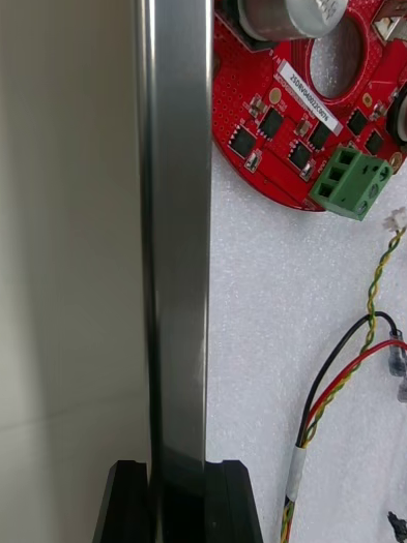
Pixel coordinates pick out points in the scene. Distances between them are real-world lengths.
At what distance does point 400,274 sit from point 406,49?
9.6cm

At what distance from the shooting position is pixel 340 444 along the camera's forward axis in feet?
0.720

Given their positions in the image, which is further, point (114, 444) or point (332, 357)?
point (332, 357)

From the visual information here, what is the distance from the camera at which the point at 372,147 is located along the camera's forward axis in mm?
160

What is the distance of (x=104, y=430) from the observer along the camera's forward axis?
5.37 inches

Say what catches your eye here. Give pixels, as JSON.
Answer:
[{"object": "metal tray", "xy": [176, 202]}]

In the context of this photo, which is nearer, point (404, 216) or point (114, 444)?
point (114, 444)

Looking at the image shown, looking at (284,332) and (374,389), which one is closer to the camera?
(284,332)

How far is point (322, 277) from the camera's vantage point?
0.171 metres

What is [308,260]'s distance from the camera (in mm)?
163

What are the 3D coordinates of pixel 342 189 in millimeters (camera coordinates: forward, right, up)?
(149, 49, 29)

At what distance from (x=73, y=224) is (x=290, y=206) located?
0.077m

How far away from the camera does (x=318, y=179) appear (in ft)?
0.494

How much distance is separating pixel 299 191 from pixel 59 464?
0.410 feet

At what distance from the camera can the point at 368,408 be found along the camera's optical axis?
0.729 ft

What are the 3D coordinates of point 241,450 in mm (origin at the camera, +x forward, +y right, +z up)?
(180, 17, -79)

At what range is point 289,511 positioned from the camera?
0.693 feet
